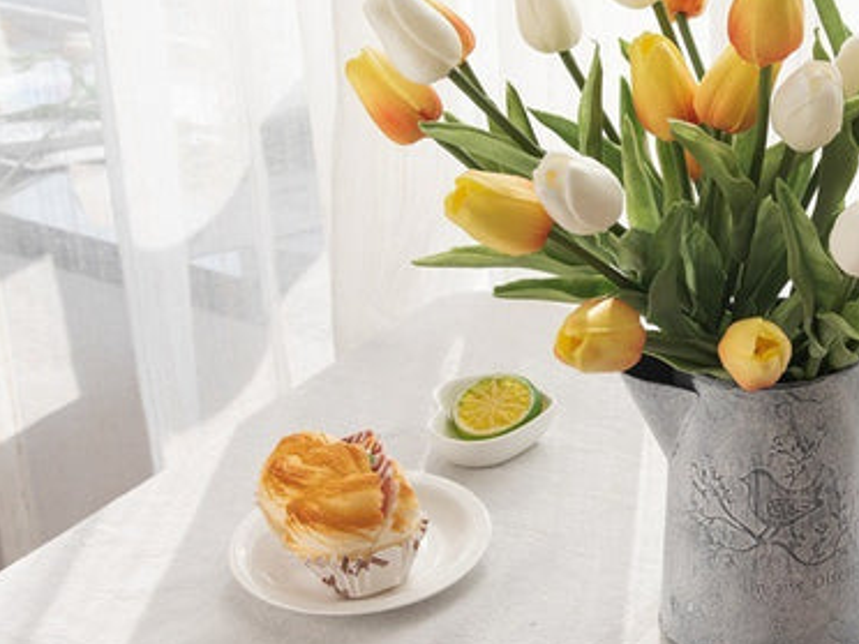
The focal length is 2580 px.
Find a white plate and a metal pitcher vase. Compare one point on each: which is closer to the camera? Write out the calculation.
White plate: at (423, 580), depth ≈ 124.2 cm
Metal pitcher vase: at (783, 511), depth ≈ 112.3 cm
Compare the depths: 112.3 < 124.2
Closer to the camera: metal pitcher vase
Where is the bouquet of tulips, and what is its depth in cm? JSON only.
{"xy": [777, 155], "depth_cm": 109.3}
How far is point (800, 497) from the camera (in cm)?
112.1
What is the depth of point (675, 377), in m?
1.130
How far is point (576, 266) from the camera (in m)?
1.089
